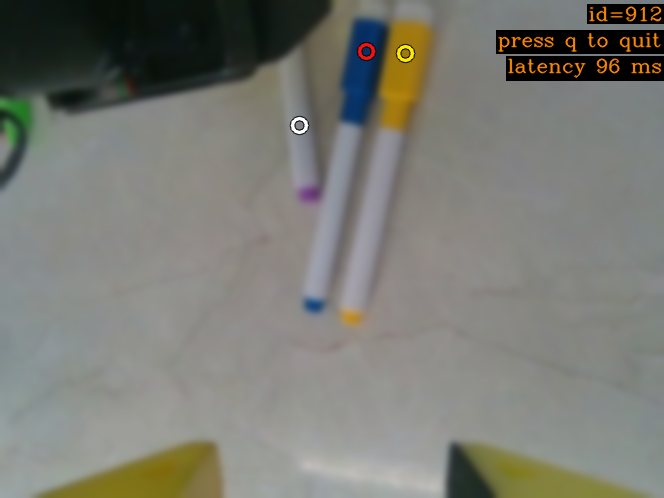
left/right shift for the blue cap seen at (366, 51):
Right 1 centimeter.
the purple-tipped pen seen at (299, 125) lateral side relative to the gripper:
Left.
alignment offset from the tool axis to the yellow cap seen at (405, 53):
Right 2 centimeters; up 6 centimeters.
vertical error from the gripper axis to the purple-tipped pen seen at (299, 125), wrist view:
Up 4 centimeters.
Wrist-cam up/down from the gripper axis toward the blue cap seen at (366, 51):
Up.
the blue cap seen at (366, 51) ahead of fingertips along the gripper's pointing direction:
12 centimeters.
